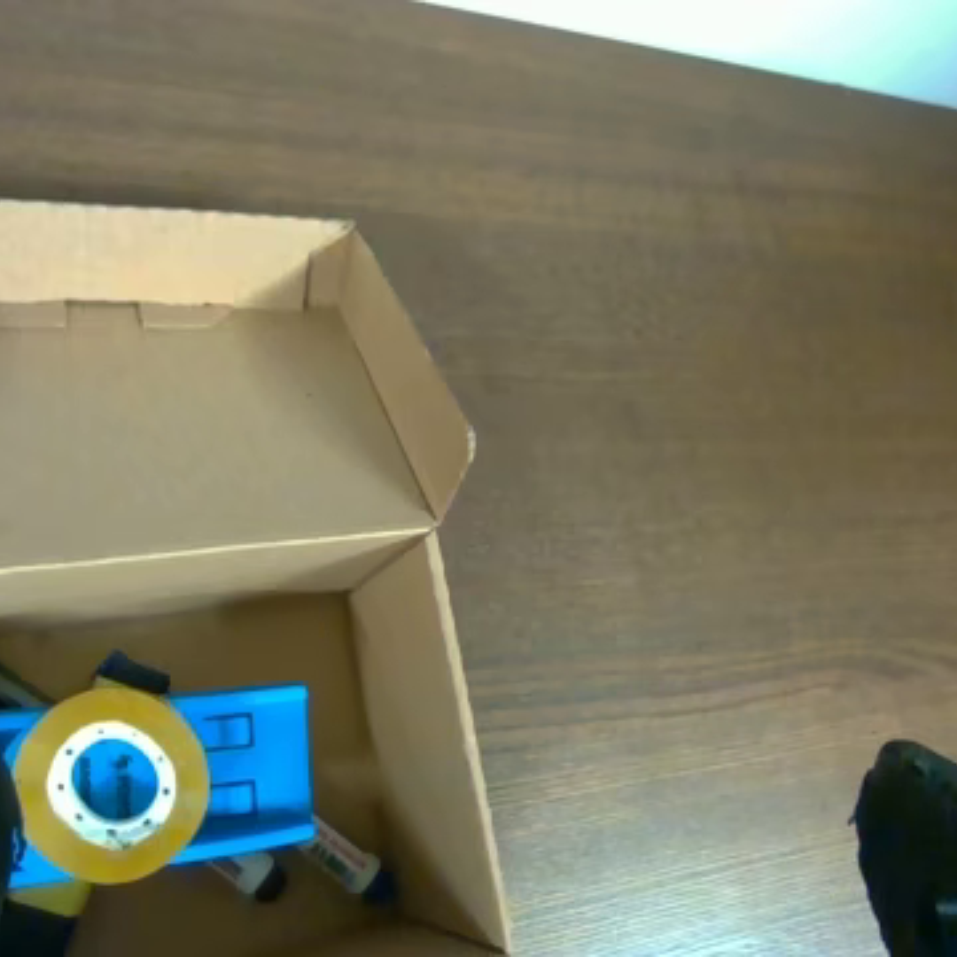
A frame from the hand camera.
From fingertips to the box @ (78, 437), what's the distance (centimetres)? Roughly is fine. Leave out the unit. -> 22
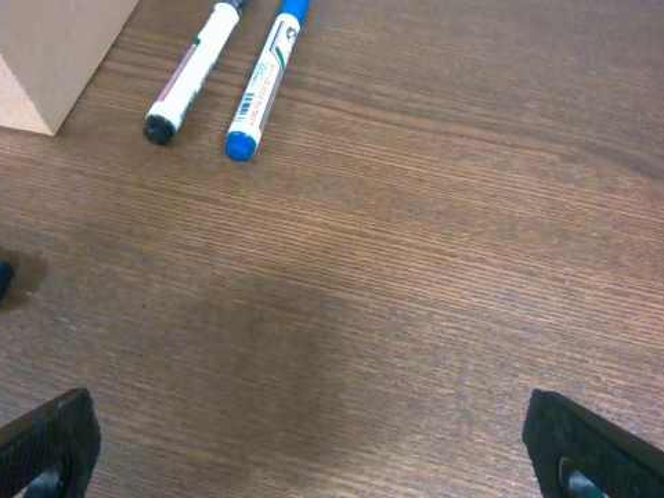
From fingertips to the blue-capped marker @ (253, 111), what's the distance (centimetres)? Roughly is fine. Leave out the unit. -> 17
